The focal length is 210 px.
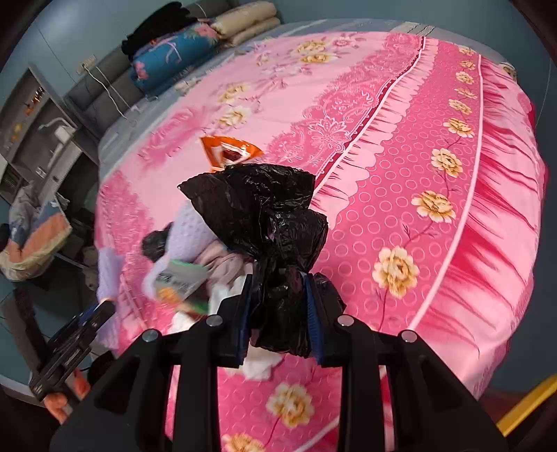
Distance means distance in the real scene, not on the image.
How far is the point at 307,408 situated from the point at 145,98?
76.34 inches

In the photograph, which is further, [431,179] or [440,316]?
[431,179]

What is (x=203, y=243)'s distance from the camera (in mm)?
221

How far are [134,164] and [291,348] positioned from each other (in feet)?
2.345

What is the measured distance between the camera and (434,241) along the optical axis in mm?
182

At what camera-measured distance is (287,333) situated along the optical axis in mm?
97

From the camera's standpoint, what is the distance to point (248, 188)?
0.413 ft

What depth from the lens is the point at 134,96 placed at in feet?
3.997

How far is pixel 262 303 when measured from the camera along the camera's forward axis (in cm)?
10.0

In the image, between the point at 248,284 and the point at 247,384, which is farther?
the point at 247,384

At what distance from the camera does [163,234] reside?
0.250 m

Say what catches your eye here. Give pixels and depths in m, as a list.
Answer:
- green packet (181,278): 0.193 m
- orange wrapper (230,153): 0.281 m
- crumpled black plastic bag (265,209): 0.124 m

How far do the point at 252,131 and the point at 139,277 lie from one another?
34.5cm

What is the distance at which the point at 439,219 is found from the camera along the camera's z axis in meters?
0.189

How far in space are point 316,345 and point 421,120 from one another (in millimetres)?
353

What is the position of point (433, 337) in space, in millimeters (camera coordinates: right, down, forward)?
(141, 103, 138)

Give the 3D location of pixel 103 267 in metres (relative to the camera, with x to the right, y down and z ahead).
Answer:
(-0.223, 0.053, 0.199)

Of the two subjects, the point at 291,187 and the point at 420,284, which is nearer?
the point at 291,187
